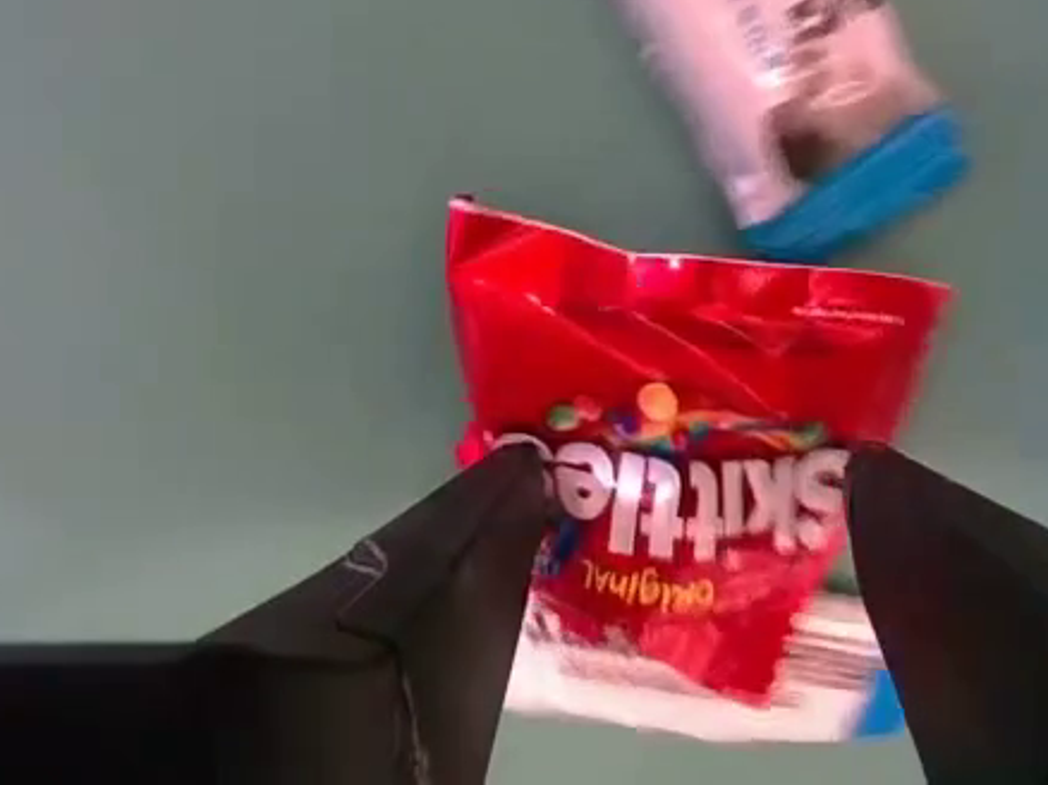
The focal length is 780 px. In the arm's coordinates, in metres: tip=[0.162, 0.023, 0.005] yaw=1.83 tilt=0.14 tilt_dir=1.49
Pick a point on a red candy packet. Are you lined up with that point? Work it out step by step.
Red candy packet: pixel (692, 374)
Going straight down, the gripper lands at: (703, 472)
Error right in the picture ≈ -0.002 m
Error up in the picture ≈ 0.014 m
Picture right, in the arm's axes = (cos(yaw), sin(yaw)) = (cos(1.83), sin(1.83)) = (-0.256, 0.967)
Picture up, in the arm's axes = (-sin(yaw), cos(yaw)) = (-0.967, -0.256)
Move = error right · picture right + error up · picture up = -0.002 · (-0.256, 0.967) + 0.014 · (-0.967, -0.256) = (-0.013, -0.006) m
Goal = tip + move = (0.162, 0.023) + (-0.013, -0.006) = (0.149, 0.017) m
Distance to move = √((-0.013)² + (-0.006)²) = 0.014 m
Lined up (within 0.02 m)? 0.014 < 0.02, so yes
